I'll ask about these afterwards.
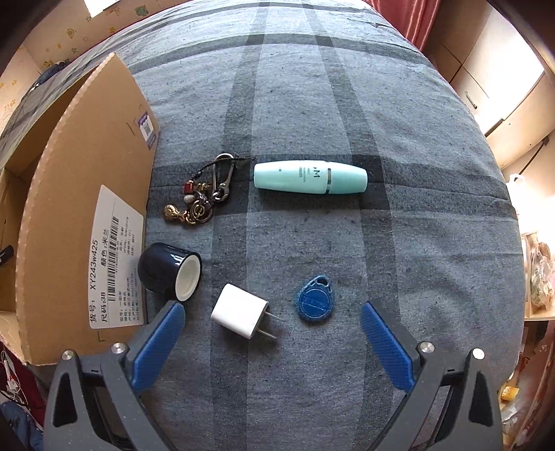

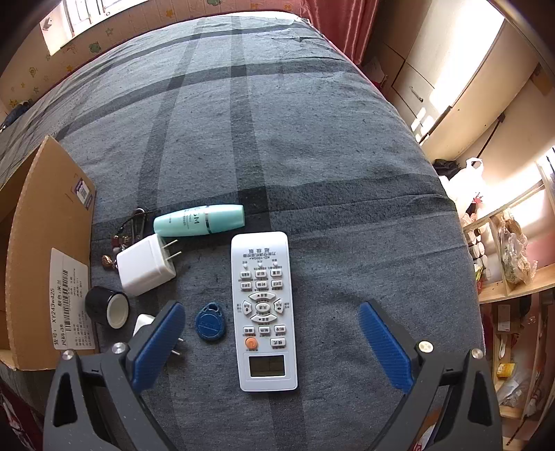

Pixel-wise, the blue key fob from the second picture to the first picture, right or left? right
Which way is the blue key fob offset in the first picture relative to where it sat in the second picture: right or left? right
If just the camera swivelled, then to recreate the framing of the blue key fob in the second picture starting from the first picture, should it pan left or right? right
